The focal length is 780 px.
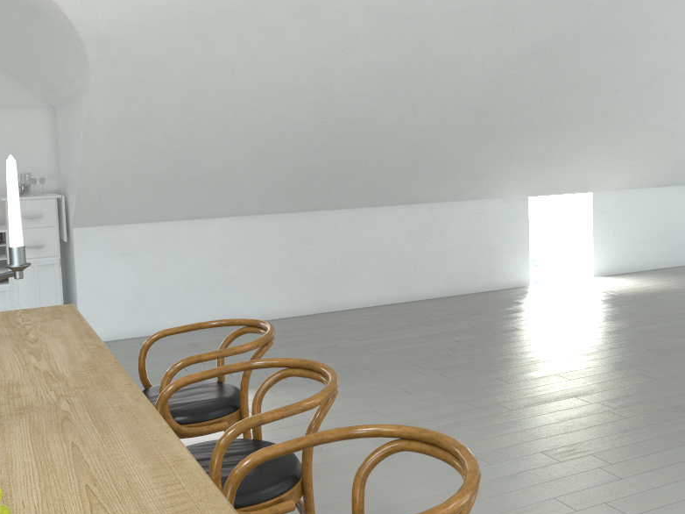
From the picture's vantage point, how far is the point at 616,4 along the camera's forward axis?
5472mm

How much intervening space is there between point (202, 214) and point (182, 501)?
16.6 ft

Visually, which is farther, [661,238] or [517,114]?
[661,238]

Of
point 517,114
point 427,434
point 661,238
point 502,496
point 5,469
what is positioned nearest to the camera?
point 5,469

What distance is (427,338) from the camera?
5.87 m

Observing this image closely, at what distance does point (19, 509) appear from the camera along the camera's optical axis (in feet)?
4.49

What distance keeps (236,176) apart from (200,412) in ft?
11.0

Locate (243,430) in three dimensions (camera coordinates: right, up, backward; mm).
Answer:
(-261, -457, -2083)

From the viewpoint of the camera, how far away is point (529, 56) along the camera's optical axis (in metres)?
5.71

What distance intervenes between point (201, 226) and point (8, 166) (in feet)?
16.0

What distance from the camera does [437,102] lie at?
5.88 m

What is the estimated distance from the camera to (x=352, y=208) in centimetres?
695

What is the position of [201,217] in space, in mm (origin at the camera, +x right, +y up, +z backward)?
(-1151, 327, -6337)

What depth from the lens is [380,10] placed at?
4.81 m

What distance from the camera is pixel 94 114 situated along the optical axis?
4.88 meters

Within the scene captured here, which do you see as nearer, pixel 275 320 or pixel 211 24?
pixel 211 24

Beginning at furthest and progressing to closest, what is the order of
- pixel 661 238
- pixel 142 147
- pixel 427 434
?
pixel 661 238, pixel 142 147, pixel 427 434

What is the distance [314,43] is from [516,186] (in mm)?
3300

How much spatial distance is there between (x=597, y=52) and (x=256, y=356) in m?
4.25

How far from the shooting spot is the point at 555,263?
21.1 metres

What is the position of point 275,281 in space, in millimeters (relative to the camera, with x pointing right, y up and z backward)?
(-578, -213, -6706)

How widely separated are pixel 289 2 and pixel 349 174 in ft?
6.95

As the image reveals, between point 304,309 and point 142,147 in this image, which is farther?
point 304,309
